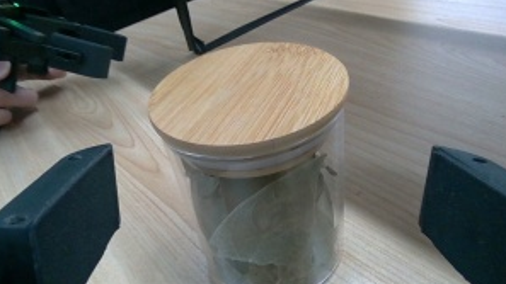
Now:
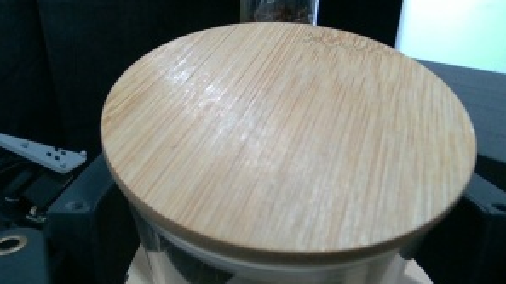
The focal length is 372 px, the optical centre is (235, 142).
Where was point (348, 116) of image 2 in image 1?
moved
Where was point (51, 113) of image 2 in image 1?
[54, 13]
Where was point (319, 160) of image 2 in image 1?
moved
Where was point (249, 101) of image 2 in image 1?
moved
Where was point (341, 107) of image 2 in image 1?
moved
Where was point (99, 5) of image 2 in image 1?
out of view
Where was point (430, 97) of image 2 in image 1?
moved
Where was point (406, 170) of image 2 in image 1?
moved
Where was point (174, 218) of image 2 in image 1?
moved
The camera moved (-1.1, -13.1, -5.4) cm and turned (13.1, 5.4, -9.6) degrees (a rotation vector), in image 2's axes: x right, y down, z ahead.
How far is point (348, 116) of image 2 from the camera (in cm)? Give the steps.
Match in image 1: it moved, so can't triangulate
Estimated depth: about 7.1 cm
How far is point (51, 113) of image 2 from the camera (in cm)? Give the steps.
Match in image 1: (54, 13)
Lens distortion: small
With the camera's turn undone = (54, 13) rotated by (-13.1, -5.4, 9.6) degrees = (38, 68)
Disparity in y = 68 - 113 = -45 px
Pixels from centre = 68 - 142 = -74 px
Depth = (focal length * move down - pixels from centre * move ahead) / disparity = (372 * (-13.1) - (-74) * (-5.4)) / (-45) = (-4873.2 - 399.6) / (-45) = -5272.8 / (-45) = 117.2 cm
